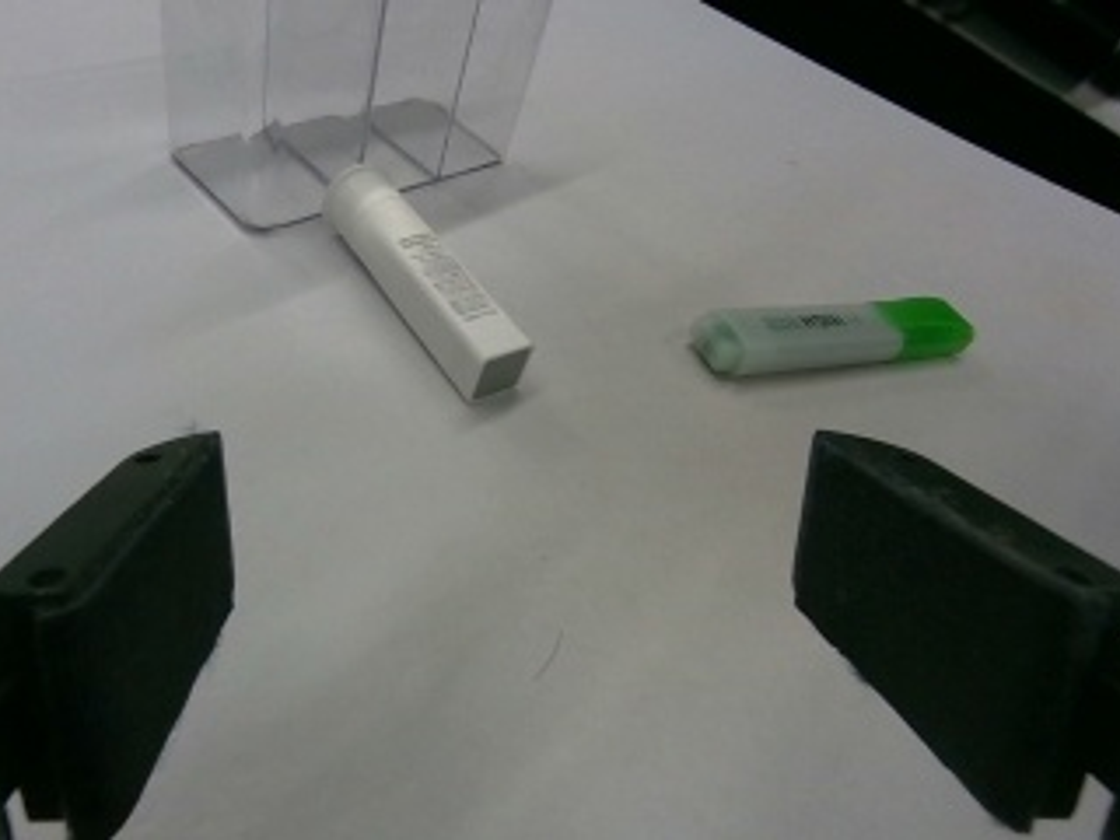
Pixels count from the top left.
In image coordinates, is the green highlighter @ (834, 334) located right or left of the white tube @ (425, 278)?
Right.
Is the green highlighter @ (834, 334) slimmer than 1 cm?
No.
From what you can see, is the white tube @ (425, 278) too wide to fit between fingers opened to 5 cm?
No.
